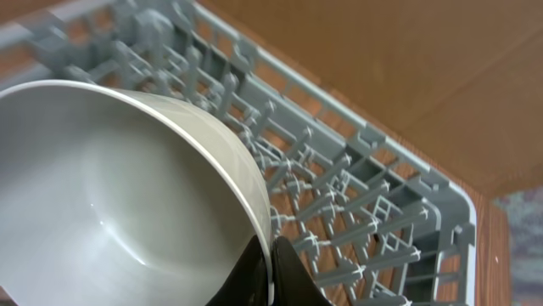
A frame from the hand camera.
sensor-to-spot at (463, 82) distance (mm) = 375
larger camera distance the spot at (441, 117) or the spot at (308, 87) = spot at (441, 117)
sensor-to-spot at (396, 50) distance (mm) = 392
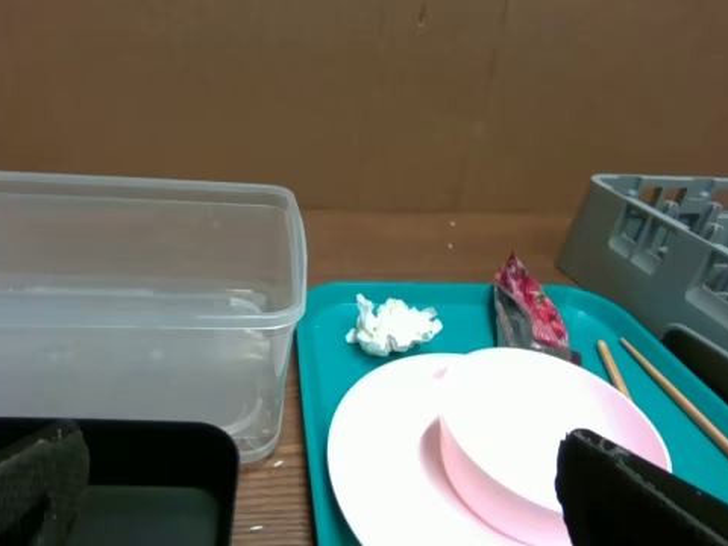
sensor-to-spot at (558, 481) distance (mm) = 99
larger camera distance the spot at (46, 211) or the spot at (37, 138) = spot at (37, 138)
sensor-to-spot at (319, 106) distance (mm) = 565
